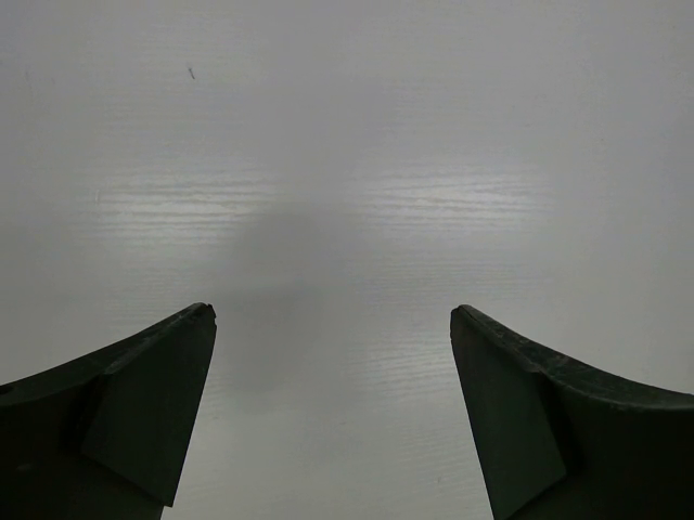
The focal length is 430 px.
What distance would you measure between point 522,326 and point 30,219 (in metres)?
0.301

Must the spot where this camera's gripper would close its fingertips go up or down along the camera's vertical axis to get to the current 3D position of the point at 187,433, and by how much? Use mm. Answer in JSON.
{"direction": "down", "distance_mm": 33}

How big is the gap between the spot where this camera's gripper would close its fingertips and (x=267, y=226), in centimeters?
11.5

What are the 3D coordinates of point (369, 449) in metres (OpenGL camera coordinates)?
(0.012, -0.118, -0.272)

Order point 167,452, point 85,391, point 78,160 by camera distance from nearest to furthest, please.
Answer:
point 85,391 → point 167,452 → point 78,160

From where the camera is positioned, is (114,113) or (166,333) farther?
(114,113)

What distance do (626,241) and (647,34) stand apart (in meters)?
0.144

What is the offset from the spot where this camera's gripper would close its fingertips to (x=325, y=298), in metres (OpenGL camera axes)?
(-0.009, -0.003, -0.109)

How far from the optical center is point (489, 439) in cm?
11.2

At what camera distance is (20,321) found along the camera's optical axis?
226 mm

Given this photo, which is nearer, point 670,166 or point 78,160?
point 78,160

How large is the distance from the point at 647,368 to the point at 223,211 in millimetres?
320

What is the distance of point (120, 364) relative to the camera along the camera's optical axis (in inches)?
3.56

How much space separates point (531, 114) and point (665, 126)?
108 millimetres

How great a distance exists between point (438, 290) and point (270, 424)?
0.438 feet

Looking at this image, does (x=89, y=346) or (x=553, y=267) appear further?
(x=553, y=267)

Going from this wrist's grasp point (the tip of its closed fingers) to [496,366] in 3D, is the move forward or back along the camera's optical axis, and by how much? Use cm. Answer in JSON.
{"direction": "back", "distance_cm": 4.3}

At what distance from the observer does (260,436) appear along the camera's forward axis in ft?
0.843

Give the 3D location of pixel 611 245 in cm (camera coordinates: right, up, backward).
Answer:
(18.5, 1.5, -29.7)

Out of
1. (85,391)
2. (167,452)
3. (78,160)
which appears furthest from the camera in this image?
(78,160)

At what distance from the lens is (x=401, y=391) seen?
273 mm

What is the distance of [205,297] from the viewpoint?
0.245 m

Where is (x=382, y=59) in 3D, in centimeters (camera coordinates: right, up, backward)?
(2.0, 12.6, -25.6)

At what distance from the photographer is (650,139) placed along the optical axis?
29.8 centimetres

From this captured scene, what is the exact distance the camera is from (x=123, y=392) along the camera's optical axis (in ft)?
0.292

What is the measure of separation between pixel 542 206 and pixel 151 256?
248 millimetres

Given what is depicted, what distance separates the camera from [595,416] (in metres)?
0.064
